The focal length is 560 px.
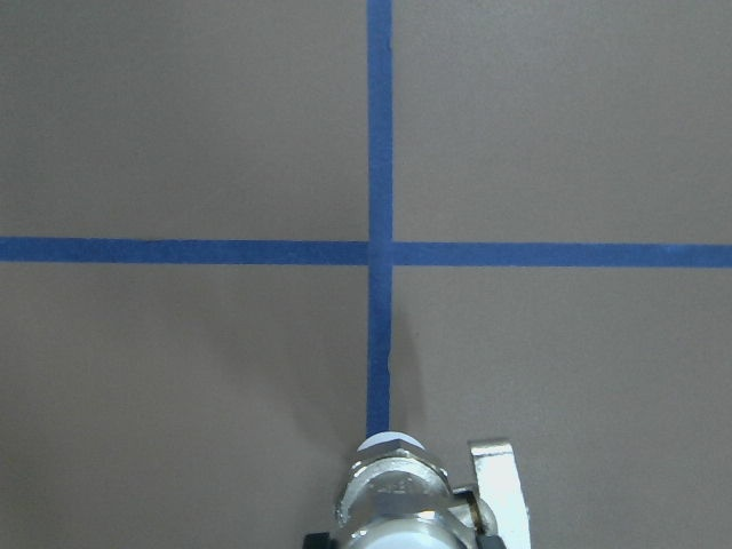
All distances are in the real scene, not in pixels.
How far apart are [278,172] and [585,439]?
0.567ft

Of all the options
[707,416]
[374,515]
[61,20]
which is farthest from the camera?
[707,416]

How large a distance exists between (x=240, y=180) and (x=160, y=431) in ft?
0.361

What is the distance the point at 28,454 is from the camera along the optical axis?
0.231 m

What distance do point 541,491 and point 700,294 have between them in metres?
0.109

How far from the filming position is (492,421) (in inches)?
9.44

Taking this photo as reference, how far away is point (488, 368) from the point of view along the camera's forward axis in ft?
0.780

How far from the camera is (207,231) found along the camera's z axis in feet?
0.745

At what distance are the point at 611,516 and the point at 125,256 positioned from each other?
0.771ft

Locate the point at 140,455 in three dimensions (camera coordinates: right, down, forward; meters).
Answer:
(-0.114, 0.076, 0.233)

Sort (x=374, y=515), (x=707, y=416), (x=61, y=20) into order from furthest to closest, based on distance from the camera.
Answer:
(x=707, y=416) > (x=61, y=20) > (x=374, y=515)

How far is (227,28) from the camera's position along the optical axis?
0.725ft

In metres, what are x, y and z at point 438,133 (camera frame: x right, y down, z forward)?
(0.011, -0.058, 0.229)

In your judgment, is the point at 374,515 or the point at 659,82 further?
the point at 659,82

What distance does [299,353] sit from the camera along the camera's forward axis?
0.765 ft

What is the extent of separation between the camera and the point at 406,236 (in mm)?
231

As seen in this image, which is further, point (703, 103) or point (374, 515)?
point (703, 103)

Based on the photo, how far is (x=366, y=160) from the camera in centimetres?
22.8

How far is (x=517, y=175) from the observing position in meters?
0.232

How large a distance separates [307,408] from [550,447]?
0.348 ft

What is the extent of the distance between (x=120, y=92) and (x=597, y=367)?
22.7 centimetres

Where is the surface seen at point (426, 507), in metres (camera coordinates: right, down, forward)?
(0.004, 0.071, 0.169)

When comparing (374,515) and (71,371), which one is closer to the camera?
(374,515)
